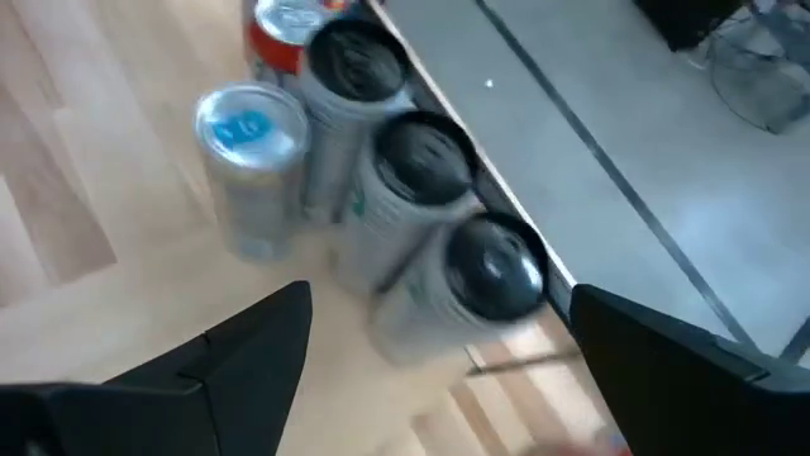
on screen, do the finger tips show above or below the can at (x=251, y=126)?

The finger tips appear below the can at (x=251, y=126) in the image.

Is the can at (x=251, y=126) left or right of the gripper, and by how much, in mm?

Estimate: 89 mm to the left.

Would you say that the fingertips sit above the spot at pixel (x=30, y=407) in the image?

Yes.

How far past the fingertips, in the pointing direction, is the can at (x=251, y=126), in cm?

The can at (x=251, y=126) is 11 cm ahead.

